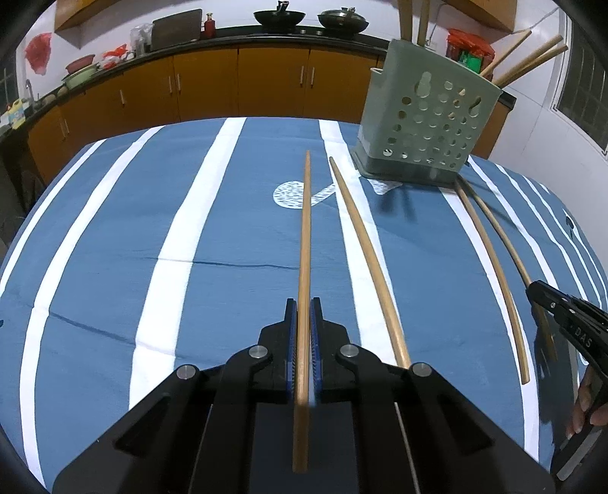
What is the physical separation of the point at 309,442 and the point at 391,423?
66 mm

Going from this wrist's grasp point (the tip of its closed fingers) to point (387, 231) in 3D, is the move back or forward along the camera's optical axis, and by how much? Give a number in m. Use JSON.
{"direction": "forward", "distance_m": 0.050}

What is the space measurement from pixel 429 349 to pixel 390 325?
32 mm

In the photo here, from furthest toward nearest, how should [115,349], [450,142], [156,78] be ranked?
[156,78] → [450,142] → [115,349]

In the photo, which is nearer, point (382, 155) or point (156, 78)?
point (382, 155)

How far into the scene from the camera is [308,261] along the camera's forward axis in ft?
0.484

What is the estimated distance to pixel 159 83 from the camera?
0.924 m

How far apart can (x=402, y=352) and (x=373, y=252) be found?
0.074 meters

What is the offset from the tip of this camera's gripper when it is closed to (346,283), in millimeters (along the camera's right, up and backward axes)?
(28, 12, -16)

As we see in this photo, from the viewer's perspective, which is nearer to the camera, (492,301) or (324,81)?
(492,301)

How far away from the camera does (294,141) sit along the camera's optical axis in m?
0.259

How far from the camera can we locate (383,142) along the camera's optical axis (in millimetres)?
196

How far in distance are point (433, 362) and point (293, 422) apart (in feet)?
0.290

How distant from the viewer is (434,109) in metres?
0.163

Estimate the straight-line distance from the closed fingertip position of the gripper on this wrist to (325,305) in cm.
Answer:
1.4

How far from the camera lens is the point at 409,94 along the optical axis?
0.501 ft

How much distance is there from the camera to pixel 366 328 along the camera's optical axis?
0.128m

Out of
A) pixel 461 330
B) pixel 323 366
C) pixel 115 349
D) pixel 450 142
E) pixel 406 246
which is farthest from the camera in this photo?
pixel 450 142

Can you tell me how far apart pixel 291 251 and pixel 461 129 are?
0.692 feet

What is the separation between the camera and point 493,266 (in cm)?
16.7

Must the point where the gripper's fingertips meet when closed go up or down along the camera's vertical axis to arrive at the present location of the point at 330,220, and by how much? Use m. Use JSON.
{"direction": "up", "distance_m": 0.055}

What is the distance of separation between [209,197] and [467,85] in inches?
10.11

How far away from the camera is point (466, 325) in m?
0.130

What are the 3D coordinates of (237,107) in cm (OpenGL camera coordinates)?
(-38.2, 80.7, -115.3)

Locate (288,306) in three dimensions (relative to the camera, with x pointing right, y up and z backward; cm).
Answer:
(-0.7, -3.0, -11.6)

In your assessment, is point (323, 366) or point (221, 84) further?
point (221, 84)

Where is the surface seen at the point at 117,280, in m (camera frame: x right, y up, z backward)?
(-0.131, -0.024, -0.126)
